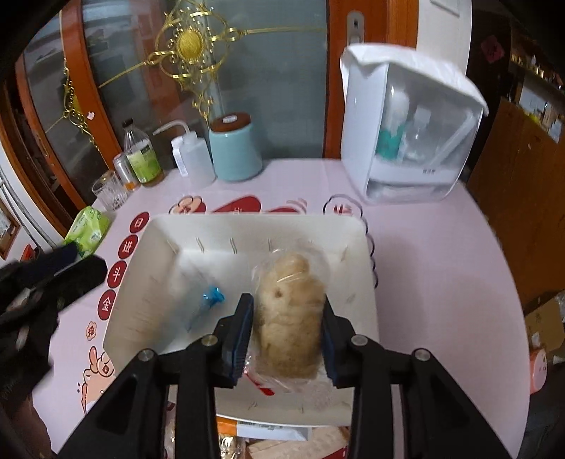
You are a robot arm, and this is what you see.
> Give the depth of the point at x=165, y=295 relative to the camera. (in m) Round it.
0.30
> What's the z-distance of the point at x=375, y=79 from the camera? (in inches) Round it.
8
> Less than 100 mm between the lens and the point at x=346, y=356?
Yes
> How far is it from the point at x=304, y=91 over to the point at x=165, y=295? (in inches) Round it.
19
